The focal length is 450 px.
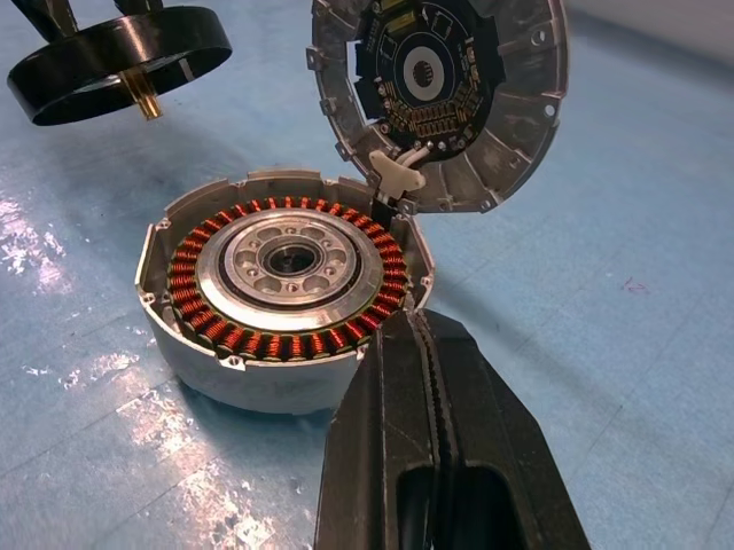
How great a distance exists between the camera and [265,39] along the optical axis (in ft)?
1.230

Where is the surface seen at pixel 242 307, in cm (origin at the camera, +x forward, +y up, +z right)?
(13.8, -1.0, -3.6)

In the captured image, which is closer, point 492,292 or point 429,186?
point 429,186

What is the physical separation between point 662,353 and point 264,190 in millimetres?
172

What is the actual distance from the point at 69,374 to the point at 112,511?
5.1cm

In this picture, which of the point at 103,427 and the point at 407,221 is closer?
the point at 103,427

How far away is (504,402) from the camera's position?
0.231 ft

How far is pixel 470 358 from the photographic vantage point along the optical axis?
0.079m

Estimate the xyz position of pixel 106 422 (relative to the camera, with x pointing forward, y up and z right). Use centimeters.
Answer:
(13.9, -4.6, -7.9)

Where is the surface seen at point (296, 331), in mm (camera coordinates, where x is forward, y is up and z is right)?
(135, -17, -19)

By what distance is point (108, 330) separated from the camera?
0.163m

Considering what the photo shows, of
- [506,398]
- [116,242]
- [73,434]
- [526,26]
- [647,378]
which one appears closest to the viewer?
[506,398]

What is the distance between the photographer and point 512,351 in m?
0.172

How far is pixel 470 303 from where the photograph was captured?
0.188 m

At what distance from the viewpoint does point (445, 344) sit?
8.2 centimetres

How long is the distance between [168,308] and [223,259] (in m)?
0.024

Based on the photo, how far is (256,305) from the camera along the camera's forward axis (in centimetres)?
13.9

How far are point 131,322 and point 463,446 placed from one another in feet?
0.474

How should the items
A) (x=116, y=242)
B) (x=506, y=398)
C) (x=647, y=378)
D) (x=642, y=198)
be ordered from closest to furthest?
(x=506, y=398) < (x=647, y=378) < (x=116, y=242) < (x=642, y=198)

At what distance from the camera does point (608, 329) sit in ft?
0.603

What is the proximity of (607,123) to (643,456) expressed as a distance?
0.259m

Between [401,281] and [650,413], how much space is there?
10.0 centimetres
